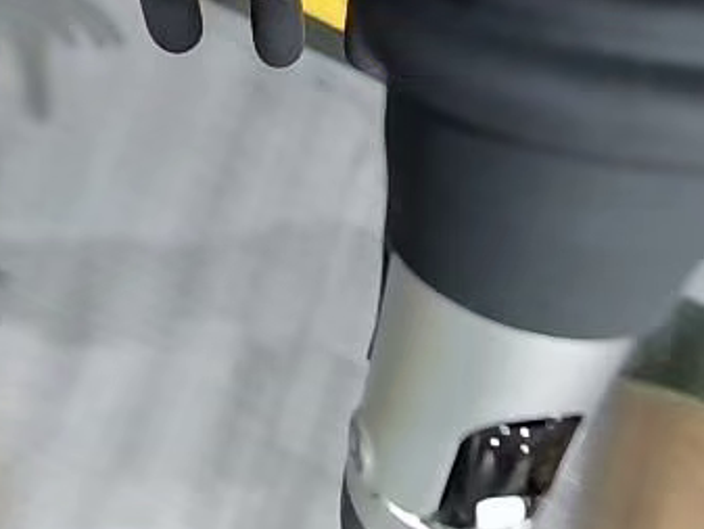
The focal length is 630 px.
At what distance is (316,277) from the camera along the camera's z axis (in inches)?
25.34

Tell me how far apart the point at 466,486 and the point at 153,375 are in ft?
1.698

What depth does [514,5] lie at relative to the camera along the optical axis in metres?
0.062

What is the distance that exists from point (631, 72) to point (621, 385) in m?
0.804

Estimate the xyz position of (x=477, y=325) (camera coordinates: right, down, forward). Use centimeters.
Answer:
(1.9, 0.9, 9.6)

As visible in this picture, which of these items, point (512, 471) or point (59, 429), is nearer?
point (512, 471)

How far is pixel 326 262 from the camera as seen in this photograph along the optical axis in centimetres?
64.7

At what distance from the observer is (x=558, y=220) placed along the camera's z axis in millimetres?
79

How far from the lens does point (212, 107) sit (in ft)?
1.940

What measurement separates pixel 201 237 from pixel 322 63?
0.217m

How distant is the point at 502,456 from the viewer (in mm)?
112

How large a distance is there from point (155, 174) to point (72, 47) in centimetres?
13.0

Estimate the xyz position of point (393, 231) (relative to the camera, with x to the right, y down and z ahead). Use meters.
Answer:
(0.007, -0.005, 0.099)

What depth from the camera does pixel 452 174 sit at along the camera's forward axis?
80 mm

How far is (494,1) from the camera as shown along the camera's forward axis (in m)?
0.063

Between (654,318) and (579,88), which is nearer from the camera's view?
(579,88)

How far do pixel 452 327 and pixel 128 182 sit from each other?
1.717 ft

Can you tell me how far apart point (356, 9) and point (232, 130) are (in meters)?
0.546

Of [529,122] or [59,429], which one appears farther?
[59,429]

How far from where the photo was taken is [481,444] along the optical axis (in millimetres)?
111

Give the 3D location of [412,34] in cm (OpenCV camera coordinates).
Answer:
(0.7, -2.6, 6.9)

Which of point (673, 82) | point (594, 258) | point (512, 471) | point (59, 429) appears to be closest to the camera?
point (673, 82)

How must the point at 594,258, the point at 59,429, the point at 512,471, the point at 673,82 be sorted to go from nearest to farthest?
the point at 673,82, the point at 594,258, the point at 512,471, the point at 59,429
